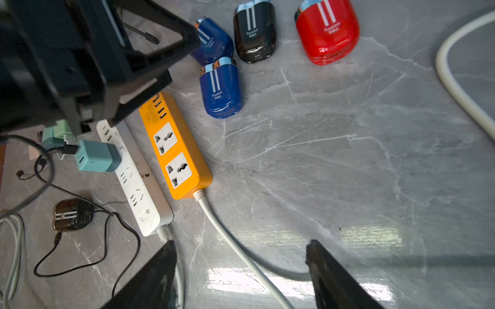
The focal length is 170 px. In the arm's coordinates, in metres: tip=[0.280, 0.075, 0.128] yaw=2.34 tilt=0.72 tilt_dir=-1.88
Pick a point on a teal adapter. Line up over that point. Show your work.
Teal adapter: at (97, 155)
Where the gripper would land: (281, 213)
Offset right in the picture ≈ -0.253 m
Offset up in the picture ≈ 0.068 m
Picture right, in the arm's axes = (cos(yaw), sin(yaw)) = (cos(2.34), sin(2.34)) = (-0.696, 0.718)
Picture up, in the arm's axes = (-sin(yaw), cos(yaw)) = (-0.718, -0.696)
Move = offset right · picture right + offset up · picture up = -0.253 · (-0.696, 0.718) + 0.068 · (-0.718, -0.696) = (0.127, -0.229) m
Target = tip + move = (0.280, 0.075) + (0.127, -0.229) = (0.407, -0.154) m
Length of the move = √(0.127² + (-0.229)²) = 0.262 m
Already lined up (within 0.02 m)? 0.262 ≥ 0.02, so no
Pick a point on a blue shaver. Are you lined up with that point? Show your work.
Blue shaver: at (219, 78)
Where the gripper would land: (281, 213)
Offset right in the picture ≈ -0.068 m
Offset up in the picture ≈ 0.154 m
Picture right, in the arm's axes = (cos(yaw), sin(yaw)) = (cos(2.34), sin(2.34)) = (-0.696, 0.718)
Picture up, in the arm's axes = (-sin(yaw), cos(yaw)) = (-0.718, -0.696)
Move = offset right · picture right + offset up · picture up = -0.068 · (-0.696, 0.718) + 0.154 · (-0.718, -0.696) = (-0.063, -0.156) m
Target = tip + move = (0.280, 0.075) + (-0.063, -0.156) = (0.217, -0.081) m
Length of the move = √((-0.063)² + (-0.156)²) = 0.168 m
Lined up (within 0.02 m)? 0.168 ≥ 0.02, so no
